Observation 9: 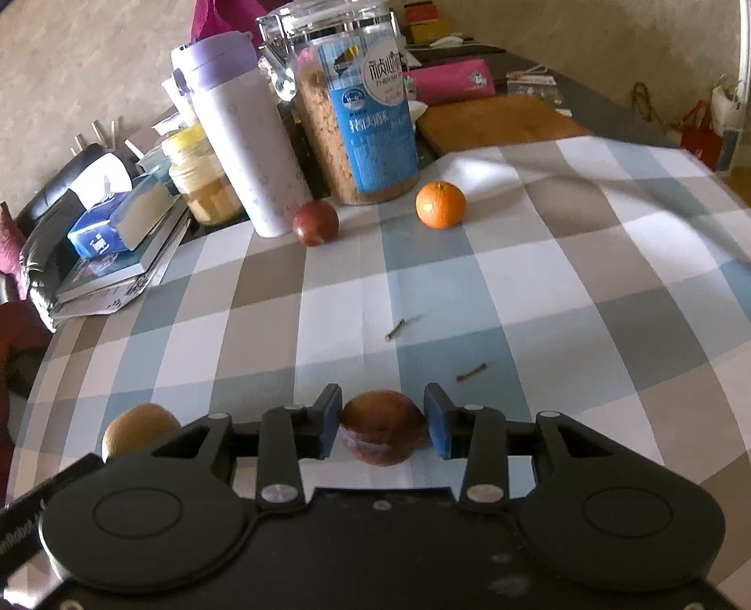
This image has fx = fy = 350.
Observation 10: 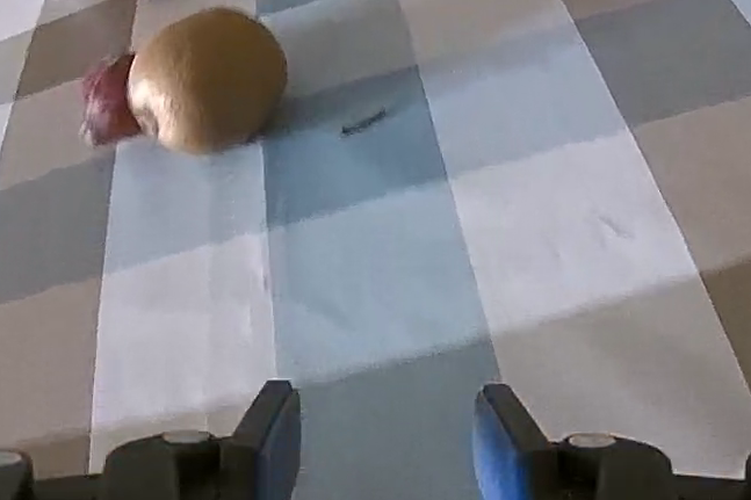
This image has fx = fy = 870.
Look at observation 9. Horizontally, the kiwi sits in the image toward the left.
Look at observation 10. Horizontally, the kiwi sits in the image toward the left.
